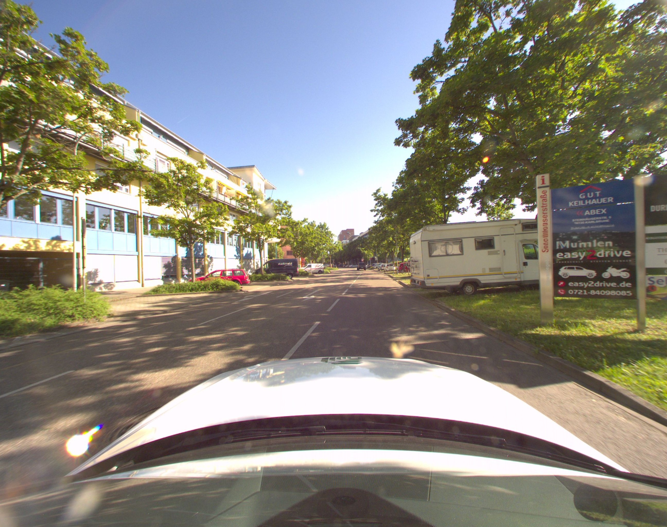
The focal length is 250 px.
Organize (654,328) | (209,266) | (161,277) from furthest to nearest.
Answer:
(209,266)
(161,277)
(654,328)

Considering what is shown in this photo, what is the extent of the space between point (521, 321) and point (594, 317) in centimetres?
164

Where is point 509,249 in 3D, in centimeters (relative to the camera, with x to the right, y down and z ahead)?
(671, -50, 978)

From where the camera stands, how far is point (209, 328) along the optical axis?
21.6 ft

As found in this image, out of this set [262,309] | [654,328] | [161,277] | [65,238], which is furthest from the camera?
[161,277]

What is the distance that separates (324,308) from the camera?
8.73 metres

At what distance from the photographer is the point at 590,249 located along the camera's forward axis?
4.95 metres

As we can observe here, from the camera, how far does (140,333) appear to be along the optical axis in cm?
654

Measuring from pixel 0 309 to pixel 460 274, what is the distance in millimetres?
14431

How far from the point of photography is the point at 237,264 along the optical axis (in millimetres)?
34755

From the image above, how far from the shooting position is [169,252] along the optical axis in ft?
75.1

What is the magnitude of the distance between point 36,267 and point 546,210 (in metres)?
26.3

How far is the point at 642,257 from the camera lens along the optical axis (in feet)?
15.4

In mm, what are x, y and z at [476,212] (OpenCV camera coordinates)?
(10026, -3521, 18113)

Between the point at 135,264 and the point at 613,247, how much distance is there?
2581cm

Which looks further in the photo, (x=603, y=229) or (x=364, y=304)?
(x=364, y=304)

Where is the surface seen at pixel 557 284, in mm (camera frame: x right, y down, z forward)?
(4538, 454, 5170)

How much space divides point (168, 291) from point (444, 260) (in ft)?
51.7

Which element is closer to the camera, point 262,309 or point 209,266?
point 262,309

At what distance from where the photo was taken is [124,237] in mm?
18664

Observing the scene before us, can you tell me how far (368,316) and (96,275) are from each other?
1958 centimetres

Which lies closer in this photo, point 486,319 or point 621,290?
point 621,290

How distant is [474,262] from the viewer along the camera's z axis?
990 cm
